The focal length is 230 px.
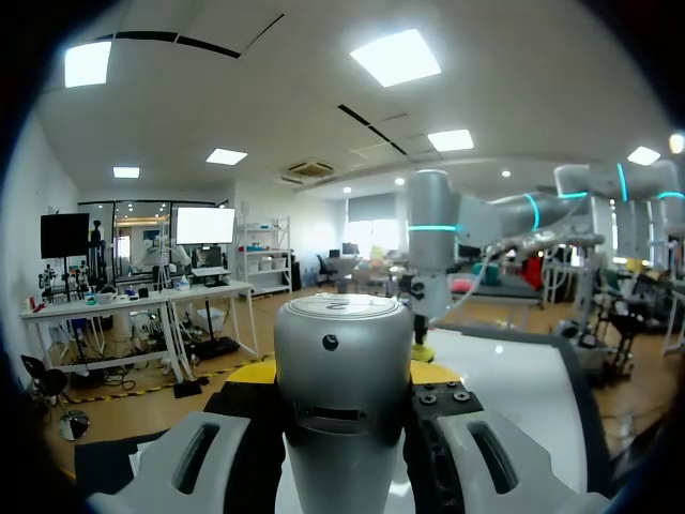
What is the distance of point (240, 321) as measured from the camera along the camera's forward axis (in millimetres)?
3017

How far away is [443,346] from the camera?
0.617m

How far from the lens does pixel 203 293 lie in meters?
1.516

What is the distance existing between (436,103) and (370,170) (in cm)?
243.1

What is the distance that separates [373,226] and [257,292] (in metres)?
3.219

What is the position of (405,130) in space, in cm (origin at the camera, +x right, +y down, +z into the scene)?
(77.4, -182.1, 261.0)

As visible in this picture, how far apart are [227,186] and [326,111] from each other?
11.615 feet

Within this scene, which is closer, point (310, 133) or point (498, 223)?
point (498, 223)

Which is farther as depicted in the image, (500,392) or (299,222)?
(299,222)

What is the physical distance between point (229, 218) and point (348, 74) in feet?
5.952

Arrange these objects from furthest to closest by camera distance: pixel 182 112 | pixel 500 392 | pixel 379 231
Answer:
1. pixel 379 231
2. pixel 182 112
3. pixel 500 392

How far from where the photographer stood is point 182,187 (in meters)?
4.134

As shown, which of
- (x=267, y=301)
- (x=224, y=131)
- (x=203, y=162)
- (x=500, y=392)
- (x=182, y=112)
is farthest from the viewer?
(x=267, y=301)

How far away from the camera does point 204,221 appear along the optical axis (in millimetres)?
1844

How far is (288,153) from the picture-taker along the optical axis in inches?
131.40

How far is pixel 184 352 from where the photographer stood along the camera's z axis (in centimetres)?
135.7

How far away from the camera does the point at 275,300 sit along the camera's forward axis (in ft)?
14.331

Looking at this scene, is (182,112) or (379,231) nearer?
(182,112)

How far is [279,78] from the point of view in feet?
4.913

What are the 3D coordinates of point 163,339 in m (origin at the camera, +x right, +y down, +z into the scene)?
(-2.108, 0.859, 1.847)

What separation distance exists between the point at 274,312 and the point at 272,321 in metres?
0.487

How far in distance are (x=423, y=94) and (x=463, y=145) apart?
1.382m

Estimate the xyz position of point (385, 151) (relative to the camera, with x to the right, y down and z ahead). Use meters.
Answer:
(0.632, -1.882, 3.402)
